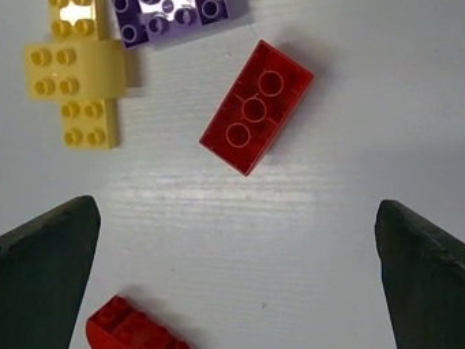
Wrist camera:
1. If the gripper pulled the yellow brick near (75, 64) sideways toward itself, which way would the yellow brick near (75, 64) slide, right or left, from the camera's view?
Right.
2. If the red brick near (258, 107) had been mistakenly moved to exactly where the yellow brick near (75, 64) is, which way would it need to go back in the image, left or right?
Right.
